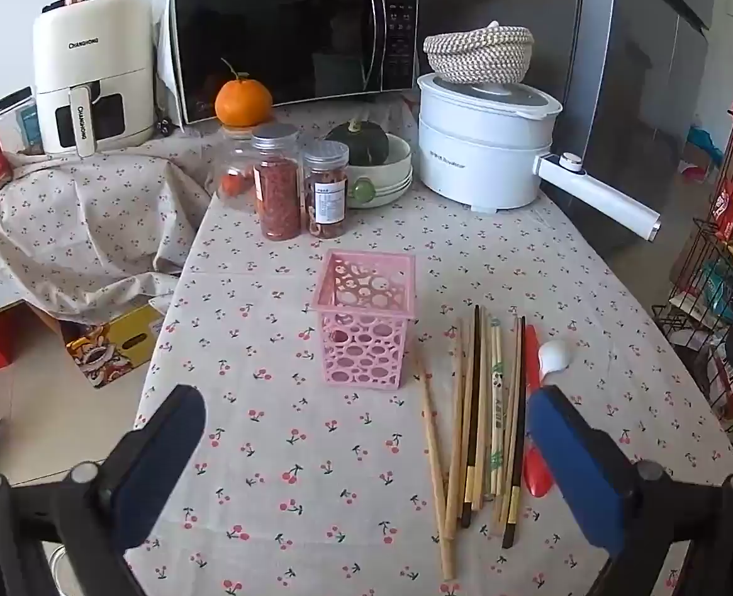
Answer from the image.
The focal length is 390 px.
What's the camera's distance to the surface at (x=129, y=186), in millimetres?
535 millimetres.

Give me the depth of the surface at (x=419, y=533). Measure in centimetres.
24.6 centimetres.

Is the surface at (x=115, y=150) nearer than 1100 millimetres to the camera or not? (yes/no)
Yes.

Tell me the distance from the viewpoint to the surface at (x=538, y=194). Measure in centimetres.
63.6 centimetres.

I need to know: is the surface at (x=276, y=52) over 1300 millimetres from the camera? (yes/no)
No.

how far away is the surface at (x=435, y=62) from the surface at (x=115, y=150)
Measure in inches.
21.7 inches.

